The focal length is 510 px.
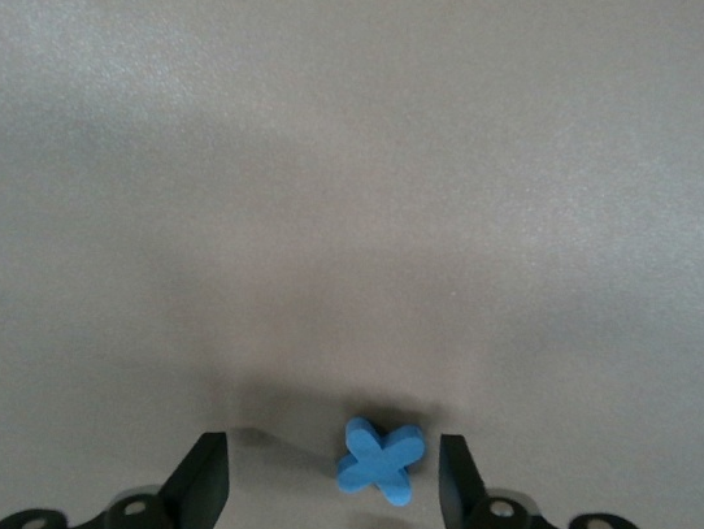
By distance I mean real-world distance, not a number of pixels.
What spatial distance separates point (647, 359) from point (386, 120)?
0.356 feet

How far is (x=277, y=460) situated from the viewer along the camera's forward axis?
6.23 inches

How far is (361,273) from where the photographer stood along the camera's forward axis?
0.149 m

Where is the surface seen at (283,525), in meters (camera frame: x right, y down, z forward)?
(-0.022, 0.086, 0.162)

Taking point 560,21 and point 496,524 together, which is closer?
point 496,524

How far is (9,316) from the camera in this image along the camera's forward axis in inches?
5.97

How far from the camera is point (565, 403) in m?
0.155

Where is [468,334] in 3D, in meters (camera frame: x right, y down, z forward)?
(0.035, 0.021, 0.152)

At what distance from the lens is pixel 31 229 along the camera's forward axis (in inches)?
5.82

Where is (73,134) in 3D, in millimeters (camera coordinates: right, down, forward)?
(-78, -36, 144)

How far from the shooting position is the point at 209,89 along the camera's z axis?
0.466ft

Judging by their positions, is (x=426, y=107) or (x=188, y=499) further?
(x=426, y=107)

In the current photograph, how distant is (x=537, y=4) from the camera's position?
13.8 centimetres

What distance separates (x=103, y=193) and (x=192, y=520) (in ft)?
0.305

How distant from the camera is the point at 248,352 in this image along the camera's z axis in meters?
0.153

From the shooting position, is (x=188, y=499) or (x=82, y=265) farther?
(x=82, y=265)

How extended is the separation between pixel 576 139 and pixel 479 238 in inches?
1.52

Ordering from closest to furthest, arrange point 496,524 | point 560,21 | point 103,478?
point 496,524 < point 560,21 < point 103,478

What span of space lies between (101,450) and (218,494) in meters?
0.042

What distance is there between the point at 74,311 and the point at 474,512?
0.125 metres

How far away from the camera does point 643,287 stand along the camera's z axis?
14.9cm

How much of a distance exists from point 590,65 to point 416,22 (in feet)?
0.164

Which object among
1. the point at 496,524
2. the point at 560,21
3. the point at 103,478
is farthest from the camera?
the point at 103,478
